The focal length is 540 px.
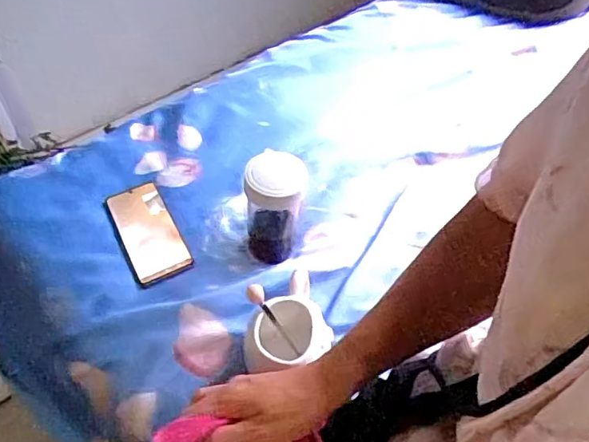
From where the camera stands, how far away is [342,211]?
75.0cm

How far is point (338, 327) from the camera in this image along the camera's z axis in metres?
0.639

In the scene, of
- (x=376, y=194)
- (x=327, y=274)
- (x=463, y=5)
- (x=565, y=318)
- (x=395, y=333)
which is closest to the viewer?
(x=565, y=318)

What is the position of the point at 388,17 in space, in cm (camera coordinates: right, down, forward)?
(18.7, -40.6, 107.1)

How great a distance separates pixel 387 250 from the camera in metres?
0.714

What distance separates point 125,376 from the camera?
593 mm

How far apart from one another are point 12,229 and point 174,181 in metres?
0.223

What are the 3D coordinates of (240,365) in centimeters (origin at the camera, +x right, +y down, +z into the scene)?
(-6.1, 16.4, 61.6)

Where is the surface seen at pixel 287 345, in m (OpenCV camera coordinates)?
(-0.008, 0.142, 0.621)

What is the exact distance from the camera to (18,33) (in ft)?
4.746

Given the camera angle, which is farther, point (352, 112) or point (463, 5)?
point (463, 5)

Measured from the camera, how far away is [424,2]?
109.6cm

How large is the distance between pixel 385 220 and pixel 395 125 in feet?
0.732

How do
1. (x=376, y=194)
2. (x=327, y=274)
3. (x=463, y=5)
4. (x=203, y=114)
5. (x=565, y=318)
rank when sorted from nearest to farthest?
(x=565, y=318), (x=327, y=274), (x=376, y=194), (x=203, y=114), (x=463, y=5)

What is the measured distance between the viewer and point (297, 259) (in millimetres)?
689

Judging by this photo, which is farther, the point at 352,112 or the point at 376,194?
the point at 352,112

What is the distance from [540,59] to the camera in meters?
1.000

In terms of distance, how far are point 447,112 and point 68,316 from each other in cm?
66.0

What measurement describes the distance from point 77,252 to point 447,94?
25.49 inches

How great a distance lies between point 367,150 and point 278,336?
355 millimetres

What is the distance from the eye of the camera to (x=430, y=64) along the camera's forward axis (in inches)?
38.08

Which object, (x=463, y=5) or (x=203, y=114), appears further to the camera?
(x=463, y=5)

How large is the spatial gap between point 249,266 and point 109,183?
25.0 cm
